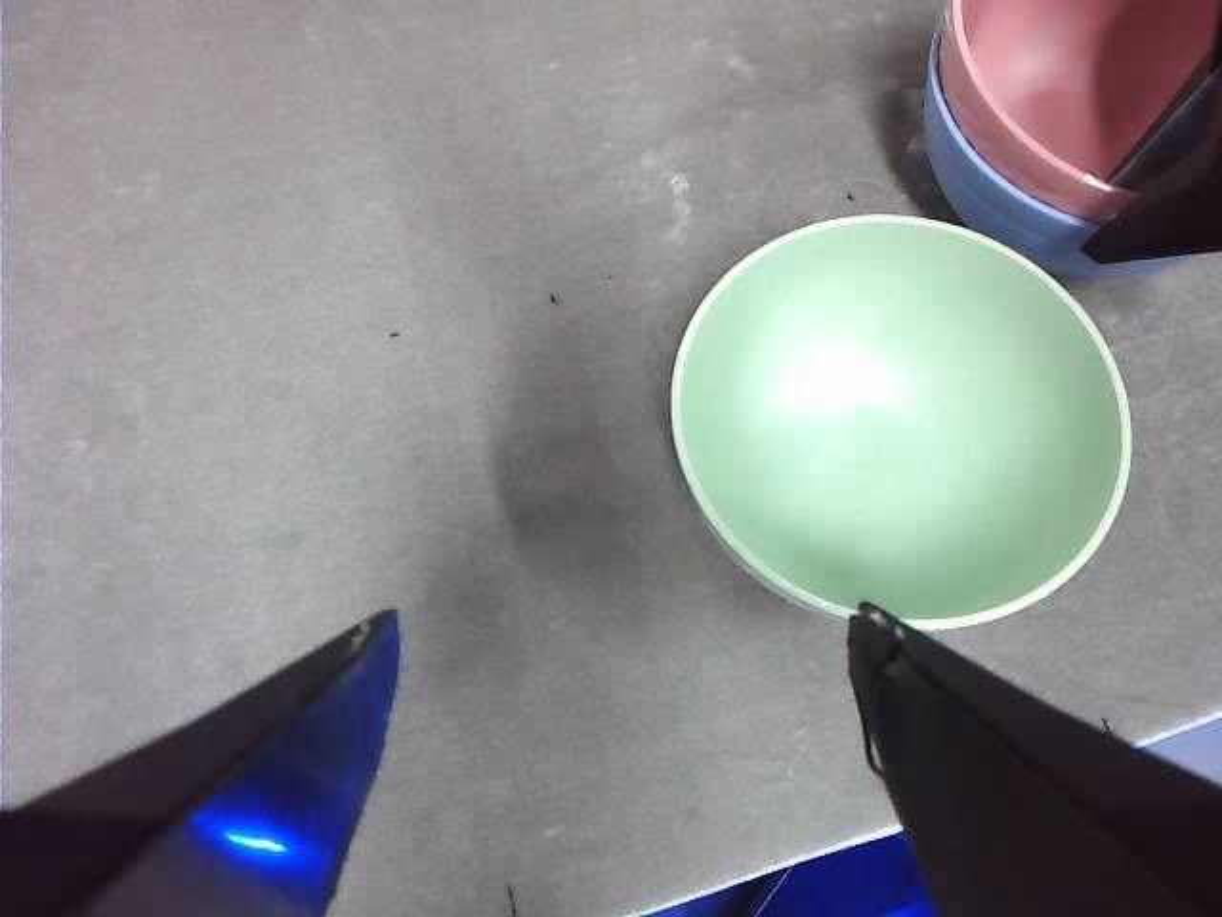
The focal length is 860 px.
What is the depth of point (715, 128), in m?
0.424
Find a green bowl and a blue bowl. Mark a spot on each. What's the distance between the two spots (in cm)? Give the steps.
Green bowl: at (902, 405), depth ≈ 35.5 cm
Blue bowl: at (982, 195), depth ≈ 33.5 cm
Offset in the image plane ≈ 8.3 cm
Depth offset = 35.5 − 33.5 = 2.0 cm
Straight-line distance = √(offset in the image plane² + depth offset²) = √(8.3² + 2.0²) = 8.5 cm
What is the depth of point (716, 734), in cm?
32.5
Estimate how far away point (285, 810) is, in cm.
9.6
